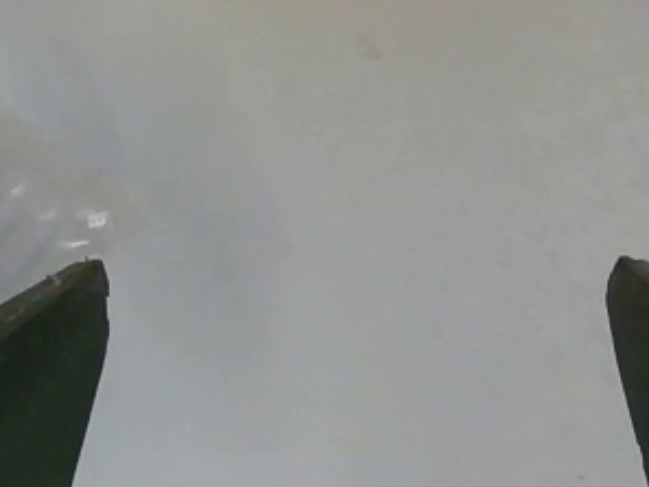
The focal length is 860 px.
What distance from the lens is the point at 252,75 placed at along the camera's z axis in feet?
0.916

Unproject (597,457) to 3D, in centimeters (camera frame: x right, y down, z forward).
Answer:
(9.6, 7.5, 30.1)

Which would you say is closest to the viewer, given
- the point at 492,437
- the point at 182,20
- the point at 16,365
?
the point at 16,365

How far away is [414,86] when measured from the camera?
0.925ft

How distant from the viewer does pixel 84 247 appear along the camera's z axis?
232 millimetres

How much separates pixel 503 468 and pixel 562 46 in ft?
0.483

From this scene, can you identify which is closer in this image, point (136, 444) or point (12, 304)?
point (12, 304)

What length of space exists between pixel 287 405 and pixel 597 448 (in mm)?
110

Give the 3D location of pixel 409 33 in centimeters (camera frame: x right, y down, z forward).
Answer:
(2.8, -7.0, 28.0)

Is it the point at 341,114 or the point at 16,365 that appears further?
the point at 341,114

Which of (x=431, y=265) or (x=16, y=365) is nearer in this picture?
(x=16, y=365)

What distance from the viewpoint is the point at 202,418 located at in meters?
0.293

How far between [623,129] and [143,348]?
179 mm

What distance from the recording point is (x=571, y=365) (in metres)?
0.297

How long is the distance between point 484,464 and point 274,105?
0.143 meters

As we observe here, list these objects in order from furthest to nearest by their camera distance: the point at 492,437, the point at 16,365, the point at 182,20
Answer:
1. the point at 492,437
2. the point at 182,20
3. the point at 16,365

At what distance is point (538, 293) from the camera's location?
29.3 cm

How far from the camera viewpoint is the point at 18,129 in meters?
0.278

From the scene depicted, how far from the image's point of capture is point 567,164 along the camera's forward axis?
28.8cm

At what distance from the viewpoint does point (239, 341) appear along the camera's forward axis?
0.290m

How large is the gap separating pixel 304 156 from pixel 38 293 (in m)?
0.161

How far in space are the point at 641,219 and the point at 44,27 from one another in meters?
0.210

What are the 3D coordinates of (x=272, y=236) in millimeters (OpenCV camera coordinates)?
(-17, -2, 286)
